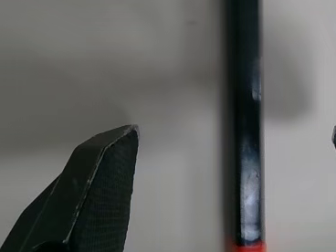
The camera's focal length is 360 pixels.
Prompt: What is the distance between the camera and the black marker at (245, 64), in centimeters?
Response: About 10.2 centimeters.

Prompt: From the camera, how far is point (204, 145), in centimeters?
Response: 11.0 centimeters from the camera.

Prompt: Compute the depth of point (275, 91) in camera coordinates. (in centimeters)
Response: 10.5 centimeters or so.

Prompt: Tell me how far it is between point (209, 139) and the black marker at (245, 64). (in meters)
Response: It's about 0.025 meters.

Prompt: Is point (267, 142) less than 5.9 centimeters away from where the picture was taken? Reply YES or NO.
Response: NO

